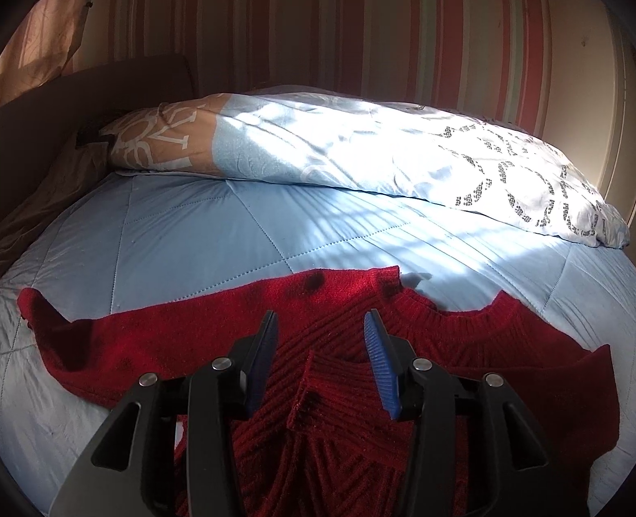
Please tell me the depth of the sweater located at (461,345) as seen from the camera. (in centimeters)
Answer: Somewhere near 20.6 cm.
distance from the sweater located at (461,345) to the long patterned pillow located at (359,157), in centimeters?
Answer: Straight line: 35.2 cm.
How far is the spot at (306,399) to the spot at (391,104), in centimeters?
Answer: They're about 72.5 cm apart.
